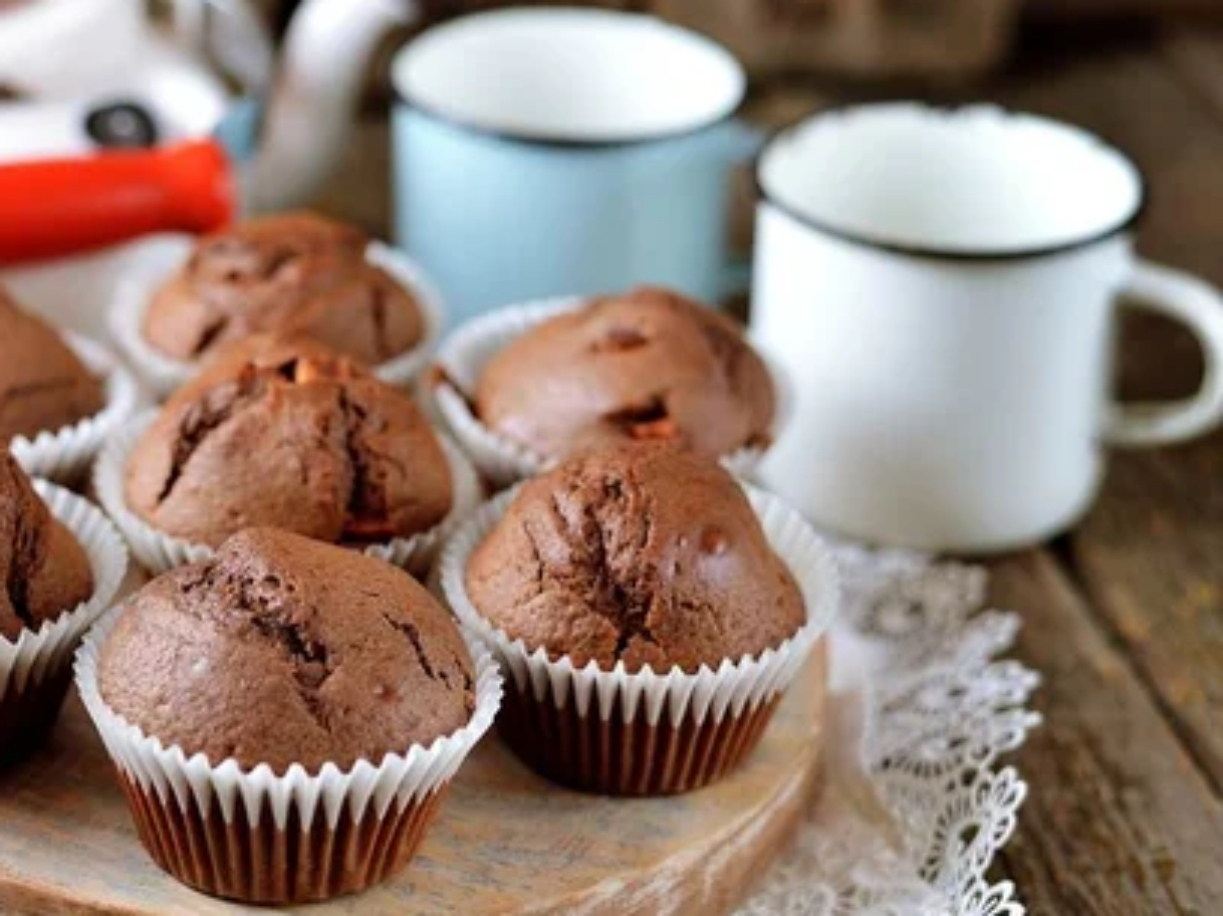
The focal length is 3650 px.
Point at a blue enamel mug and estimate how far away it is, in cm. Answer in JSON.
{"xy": [564, 155], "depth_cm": 90.8}
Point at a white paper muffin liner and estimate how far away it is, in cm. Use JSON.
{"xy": [284, 806], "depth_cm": 70.2}
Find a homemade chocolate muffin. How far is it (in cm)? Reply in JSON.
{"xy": [287, 658], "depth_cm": 70.5}
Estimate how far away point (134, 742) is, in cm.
70.8
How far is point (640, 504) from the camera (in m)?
0.740
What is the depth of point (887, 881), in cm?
76.3
